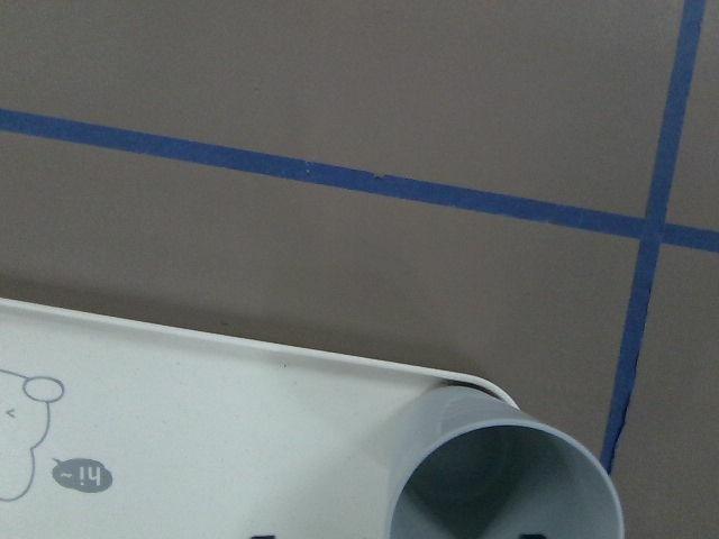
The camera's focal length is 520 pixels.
measured distance the surface at <270, 421> to the surface at <283, 285> = 2.5 in
estimated depth of the surface at <392, 161> = 9.7 in
the surface at <392, 161> to the surface at <53, 102> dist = 6.3 in
the surface at <137, 371> to the surface at <647, 477> straight line = 9.8 in
lens-to-surface at <283, 285> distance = 9.7 in
depth of the surface at <53, 102> = 9.5 in
depth of the surface at <270, 421> = 9.7 in
the surface at <647, 477> camera depth = 9.9 in
